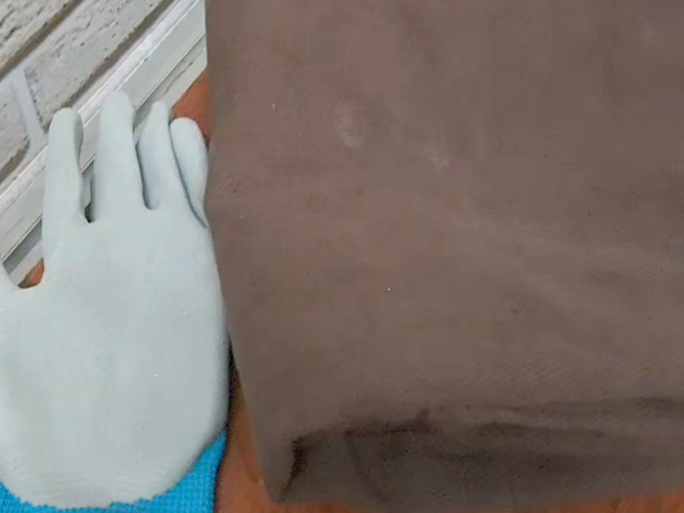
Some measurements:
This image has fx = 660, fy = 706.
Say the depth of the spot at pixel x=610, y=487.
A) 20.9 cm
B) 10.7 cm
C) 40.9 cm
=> A) 20.9 cm
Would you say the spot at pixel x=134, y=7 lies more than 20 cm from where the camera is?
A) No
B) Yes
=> B) Yes
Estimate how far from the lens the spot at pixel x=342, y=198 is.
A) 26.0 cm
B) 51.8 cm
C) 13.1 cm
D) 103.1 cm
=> A) 26.0 cm
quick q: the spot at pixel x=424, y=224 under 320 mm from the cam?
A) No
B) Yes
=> B) Yes
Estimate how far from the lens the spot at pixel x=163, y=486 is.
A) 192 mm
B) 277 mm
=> A) 192 mm
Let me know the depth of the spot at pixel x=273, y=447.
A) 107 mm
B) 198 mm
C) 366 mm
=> B) 198 mm
